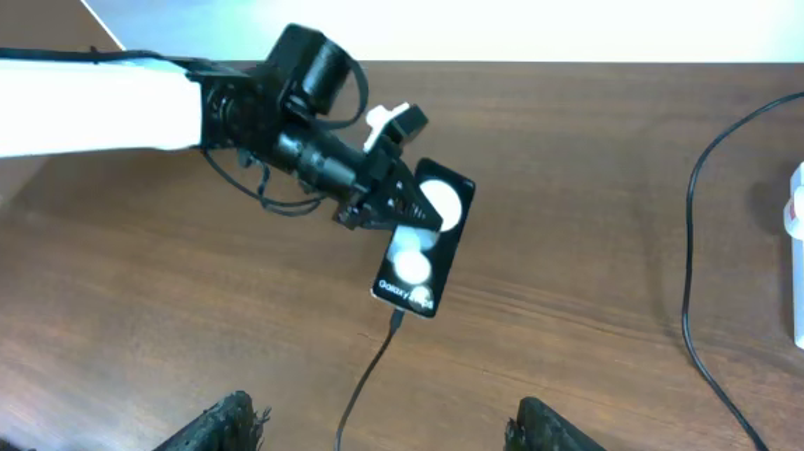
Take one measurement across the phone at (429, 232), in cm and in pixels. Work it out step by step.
Physical size: about 15.7 cm
Opposite edges: (401, 307), (452, 171)
Size in pixels = sqrt((452 - 401)^2 + (307 - 171)^2) = 145 px
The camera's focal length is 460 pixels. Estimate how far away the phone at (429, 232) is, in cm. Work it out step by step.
Depth = focal length * physical size / size in pixels = 460 * 15.7 / 145 = 49.8 cm
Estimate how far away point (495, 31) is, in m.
0.68
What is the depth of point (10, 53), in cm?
27.2
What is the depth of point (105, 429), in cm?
53.6
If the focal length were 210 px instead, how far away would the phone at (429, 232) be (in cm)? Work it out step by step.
Depth = focal length * physical size / size in pixels = 210 * 15.7 / 145 = 22.7 cm
